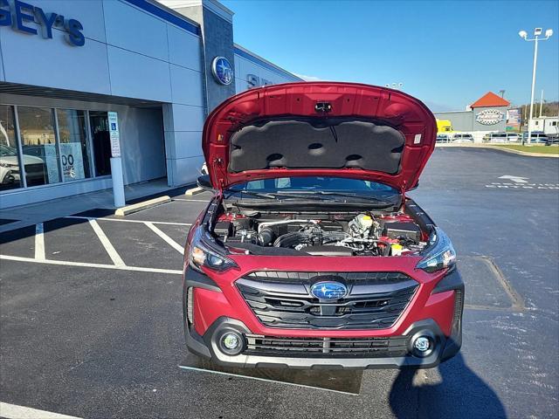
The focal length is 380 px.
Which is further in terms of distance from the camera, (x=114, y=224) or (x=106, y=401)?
(x=114, y=224)

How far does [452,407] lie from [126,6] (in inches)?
470

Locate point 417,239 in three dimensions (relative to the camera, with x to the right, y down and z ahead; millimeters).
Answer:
(1072, 233, 2961)

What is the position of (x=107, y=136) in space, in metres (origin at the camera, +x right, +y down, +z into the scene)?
(-5.68, -2.41, 12.66)

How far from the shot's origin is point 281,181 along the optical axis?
383 cm

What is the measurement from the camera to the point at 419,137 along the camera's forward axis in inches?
126

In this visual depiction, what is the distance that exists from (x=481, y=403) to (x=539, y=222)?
21.8 feet

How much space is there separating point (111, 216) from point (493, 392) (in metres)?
7.93

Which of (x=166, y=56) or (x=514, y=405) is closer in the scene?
(x=514, y=405)

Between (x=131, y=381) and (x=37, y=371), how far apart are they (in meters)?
0.77

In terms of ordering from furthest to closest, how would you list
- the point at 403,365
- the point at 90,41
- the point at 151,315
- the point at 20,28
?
the point at 90,41
the point at 20,28
the point at 151,315
the point at 403,365

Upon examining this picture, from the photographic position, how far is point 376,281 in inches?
89.2

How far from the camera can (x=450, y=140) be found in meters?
52.6

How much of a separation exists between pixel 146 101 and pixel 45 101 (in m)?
2.75

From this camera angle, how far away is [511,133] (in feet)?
175

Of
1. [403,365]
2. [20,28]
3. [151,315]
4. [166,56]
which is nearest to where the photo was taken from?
[403,365]

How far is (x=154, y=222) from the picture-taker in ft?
26.3

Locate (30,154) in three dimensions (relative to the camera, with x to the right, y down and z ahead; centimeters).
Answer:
(-654, -143, 1002)

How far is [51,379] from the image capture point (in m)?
2.79

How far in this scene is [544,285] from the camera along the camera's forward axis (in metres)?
4.52

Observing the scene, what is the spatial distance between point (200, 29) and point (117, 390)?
14305mm

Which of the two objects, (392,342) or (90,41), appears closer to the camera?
(392,342)

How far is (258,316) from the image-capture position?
7.42ft
